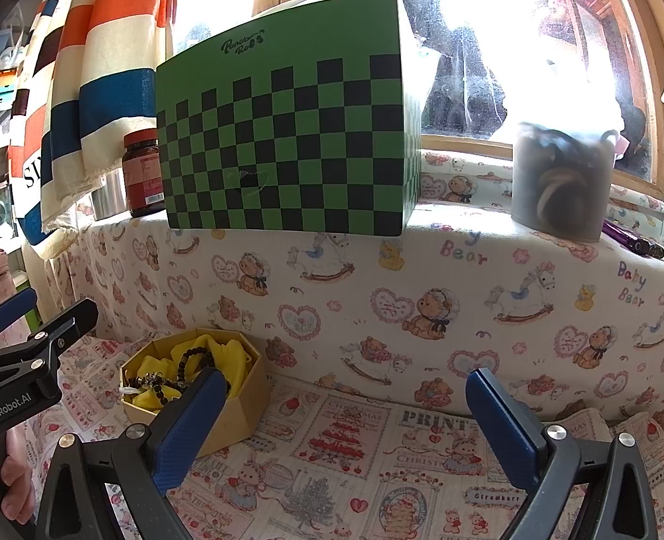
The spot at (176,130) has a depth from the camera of 16.3 centimeters.
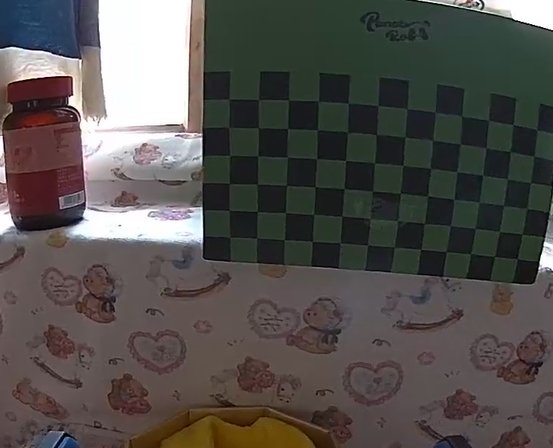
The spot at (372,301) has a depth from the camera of 24.9 centimeters.
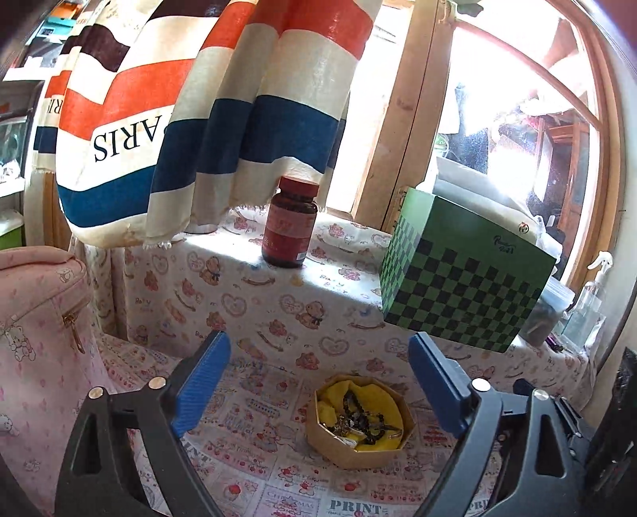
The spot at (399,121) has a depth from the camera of 33.1 centimeters.
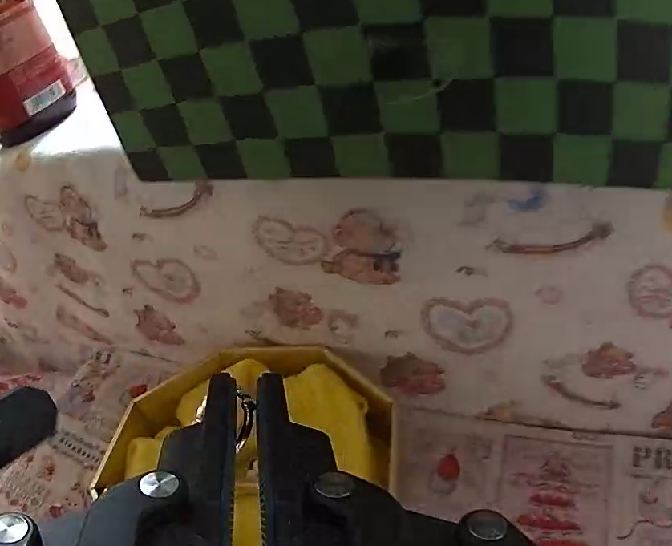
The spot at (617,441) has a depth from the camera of 19.5 centimeters.
